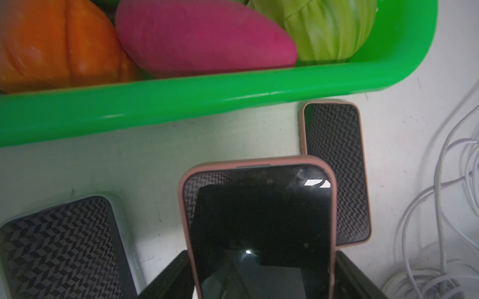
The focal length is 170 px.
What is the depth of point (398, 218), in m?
0.21
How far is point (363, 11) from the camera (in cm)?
11.2
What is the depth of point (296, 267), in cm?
7.7
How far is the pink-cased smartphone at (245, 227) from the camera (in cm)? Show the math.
Real span: about 6.9 cm
Edge pixels: (183, 227), (335, 227)
Span in pixels = 335 - 183 = 152 px
Distance = focal length * real span / span in pixels = 170 * 6.9 / 152 = 7.7 cm
